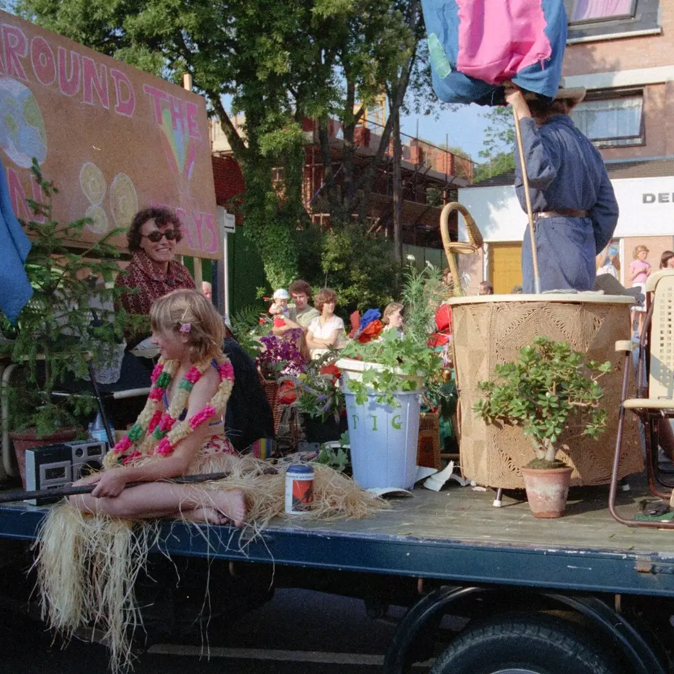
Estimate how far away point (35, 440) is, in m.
3.72
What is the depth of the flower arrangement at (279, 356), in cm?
513.3
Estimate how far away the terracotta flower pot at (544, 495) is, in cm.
324.8
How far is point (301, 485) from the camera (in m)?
3.25
